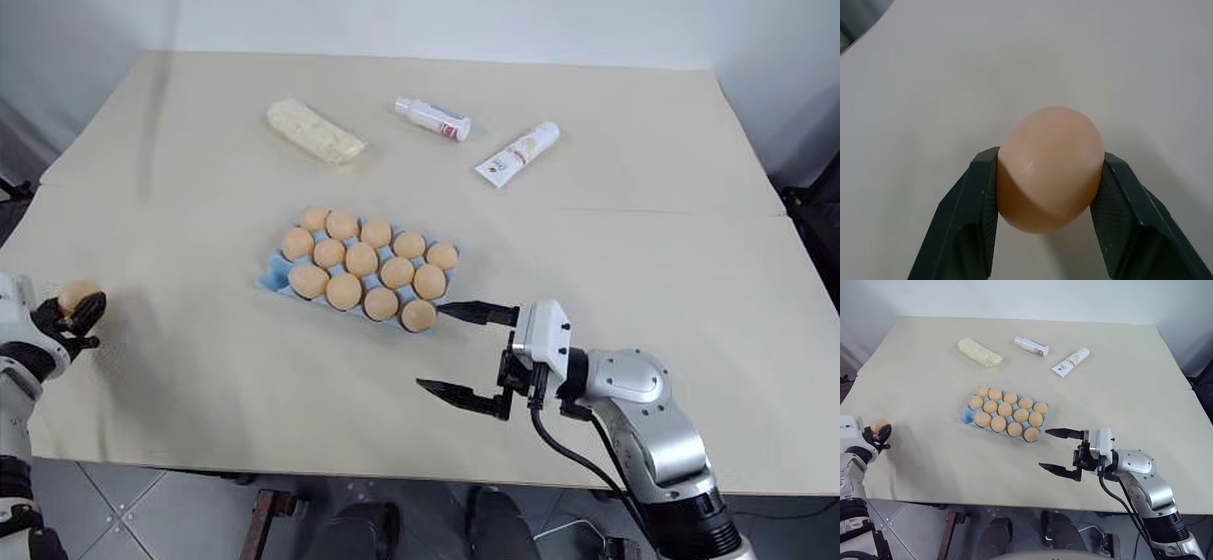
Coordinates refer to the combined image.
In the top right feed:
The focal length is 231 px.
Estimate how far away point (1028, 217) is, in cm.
7.7
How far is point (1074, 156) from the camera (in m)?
0.07
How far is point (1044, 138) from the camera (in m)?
0.08
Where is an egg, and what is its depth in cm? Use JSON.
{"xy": [1049, 169], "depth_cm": 7.3}
